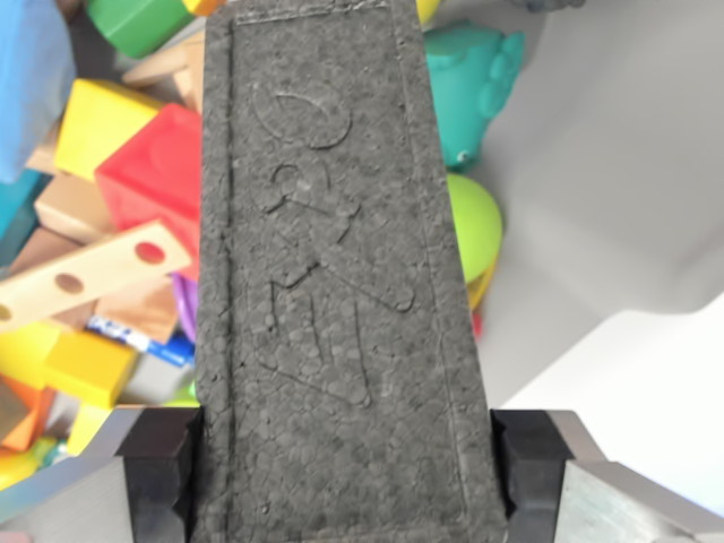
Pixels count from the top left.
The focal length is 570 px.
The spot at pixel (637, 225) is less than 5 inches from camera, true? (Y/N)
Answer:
N
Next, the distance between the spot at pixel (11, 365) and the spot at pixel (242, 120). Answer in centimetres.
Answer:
29.0 centimetres
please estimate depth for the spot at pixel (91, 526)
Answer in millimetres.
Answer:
87 millimetres
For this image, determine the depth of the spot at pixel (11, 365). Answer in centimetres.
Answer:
34.1 centimetres
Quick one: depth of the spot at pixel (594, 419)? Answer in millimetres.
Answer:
381 millimetres
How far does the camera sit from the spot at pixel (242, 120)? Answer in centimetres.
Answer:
13.4 centimetres
